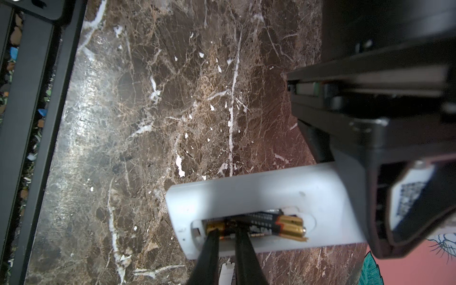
**Do we move right or left to line up with the battery located at <271, 222>?**
right

**Which way, up or down in its own camera frame, should the end effector shift to point directly at the battery located at <271, 222>?**
up

